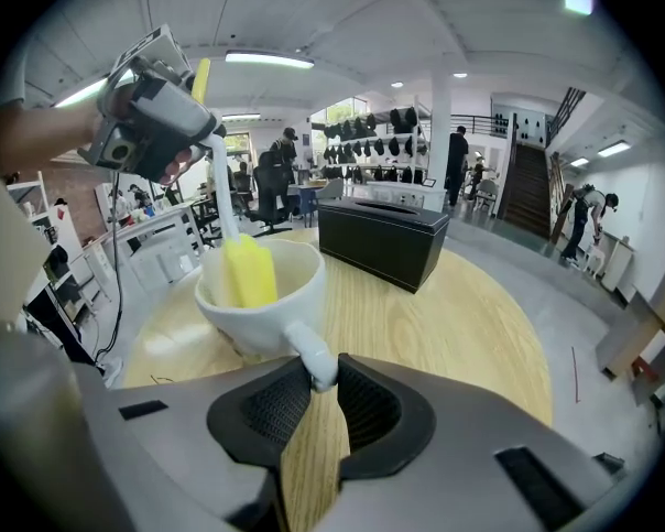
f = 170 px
Need the farther of the spot at pixel (x=364, y=268) and the table at (x=464, y=321) from the camera. Tell me briefly. the spot at pixel (x=364, y=268)
Compare the depth of the spot at pixel (x=337, y=167) and the spot at pixel (x=390, y=254). Which is farther? Tell me briefly. Farther: the spot at pixel (x=337, y=167)
How far away does the spot at pixel (x=326, y=206) sit from the point where this was shot? Tell me briefly. Around 284 millimetres.
what depth is the spot at pixel (x=405, y=140) at
Tell me briefly. Maybe 1938 millimetres.
Length of the straight line joining the spot at pixel (x=189, y=307) and the table at (x=464, y=321)? Tell me briefly. Best guess: 395 millimetres.
What depth would a depth sensor at the camera report for the spot at pixel (x=189, y=307)? Tell me briefly. Maybe 208 millimetres.
the depth at the spot at pixel (x=350, y=264)? Answer in a sentence. I'd say 304 millimetres.
